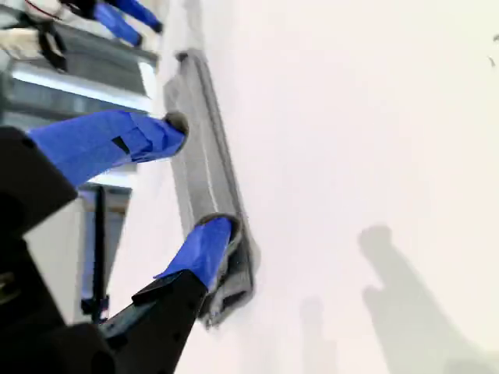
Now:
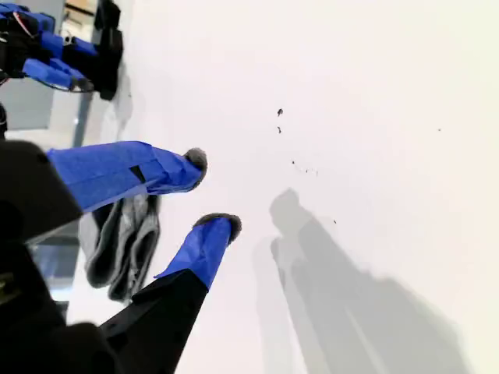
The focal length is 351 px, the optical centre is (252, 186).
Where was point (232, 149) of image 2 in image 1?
[399, 79]
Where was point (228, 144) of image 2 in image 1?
[393, 72]
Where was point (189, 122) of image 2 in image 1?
[323, 35]
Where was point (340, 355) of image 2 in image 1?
out of view
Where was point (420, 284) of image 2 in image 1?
out of view
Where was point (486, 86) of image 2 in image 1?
out of view
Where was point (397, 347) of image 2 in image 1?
out of view
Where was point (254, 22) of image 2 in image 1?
out of view
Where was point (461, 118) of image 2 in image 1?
out of view
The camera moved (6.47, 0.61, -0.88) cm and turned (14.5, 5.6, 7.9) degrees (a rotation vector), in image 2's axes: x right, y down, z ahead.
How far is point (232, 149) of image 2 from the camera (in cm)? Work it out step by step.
In image 1: (399, 79)
Lens distortion: small
Without the rotation = (399, 79) rotated by (-14.5, -5.6, -7.9) degrees = (345, 157)
Parallax in x = 345 - 232 = 113 px
Pixels from centre = 345 - 252 = 93 px
Depth = (focal length * move right - pixels from centre * move ahead) / parallax = (351 * 6.47 - 93 * (-0.88)) / 113 = (2270.97 - (-81.84)) / 113 = 2352.81 / 113 = 20.8 cm
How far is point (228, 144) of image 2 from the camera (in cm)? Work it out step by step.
In image 1: (393, 72)
Lens distortion: small
Without the rotation = (393, 72) rotated by (-14.5, -5.6, -7.9) degrees = (339, 152)
Parallax in x = 339 - 228 = 111 px
Pixels from centre = 339 - 252 = 87 px
Depth = (focal length * move right - pixels from centre * move ahead) / parallax = (351 * 6.47 - 87 * (-0.88)) / 111 = (2270.97 - (-76.56)) / 111 = 2347.53 / 111 = 21.1 cm
